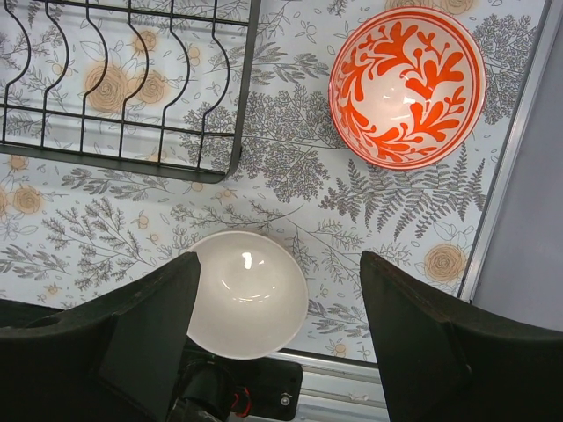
1. How far back from the lens is the point at (485, 145)?
~31.5 cm.
2. Range to the point at (469, 183)?
~32.3 cm.
3. Estimate how far from the lens the point at (139, 345) is.
~8.9 cm.
4. Which of the point at (164, 366) and the point at (157, 76) is at the front, depth-wise?
The point at (164, 366).
5. The point at (225, 192): more than 50 cm from the lens or not? (yes/no)
No.
